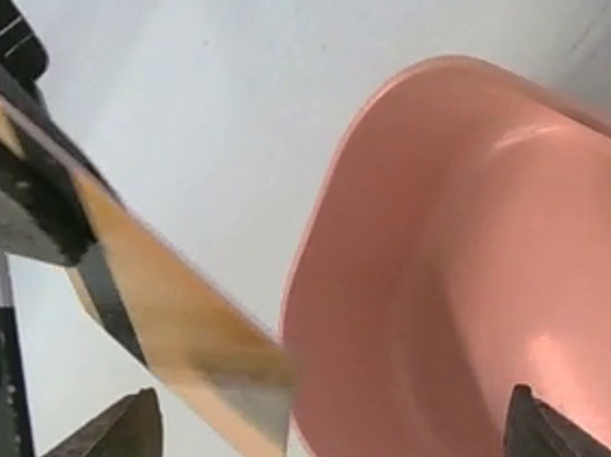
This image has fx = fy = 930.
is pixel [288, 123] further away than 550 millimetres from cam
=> No
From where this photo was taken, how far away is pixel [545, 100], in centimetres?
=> That's 21.3 centimetres.
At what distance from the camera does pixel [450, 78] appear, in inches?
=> 8.3 inches.
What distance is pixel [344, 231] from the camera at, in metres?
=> Approximately 0.236 metres.
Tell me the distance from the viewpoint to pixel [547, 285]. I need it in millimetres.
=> 222 millimetres.
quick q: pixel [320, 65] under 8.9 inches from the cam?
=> No
